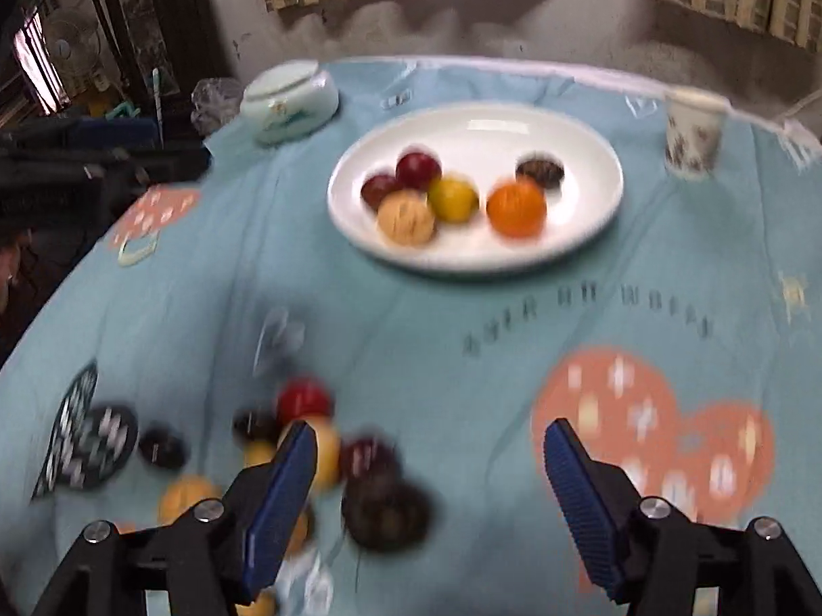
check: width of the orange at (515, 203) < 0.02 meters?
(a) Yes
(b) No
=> b
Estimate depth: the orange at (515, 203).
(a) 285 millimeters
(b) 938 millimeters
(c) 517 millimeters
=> a
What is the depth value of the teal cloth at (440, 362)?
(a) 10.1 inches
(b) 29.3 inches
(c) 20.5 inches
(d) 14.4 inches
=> a
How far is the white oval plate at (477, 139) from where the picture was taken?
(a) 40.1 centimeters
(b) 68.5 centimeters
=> a
